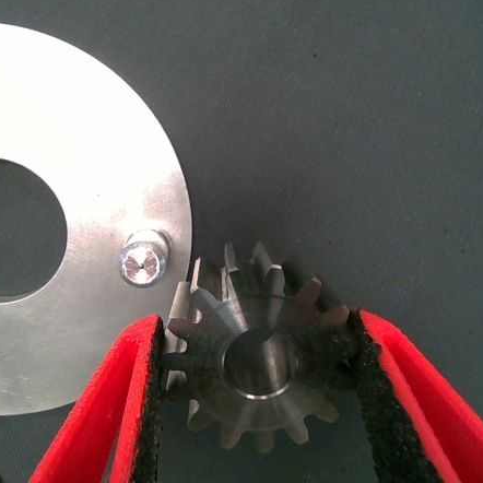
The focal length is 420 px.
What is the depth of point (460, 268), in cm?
16.8
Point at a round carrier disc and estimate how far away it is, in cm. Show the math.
Position in the image: (58, 116)
Opposite edges: (28, 30), (28, 412)
Size in the image = 412 − 30 = 382 px
Real size ≈ 13.3 cm
Depth = focal length × real size / size in the image = 420 × 13.3 / 382 = 14.6 cm
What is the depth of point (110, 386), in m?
0.08
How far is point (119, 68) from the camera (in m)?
0.14
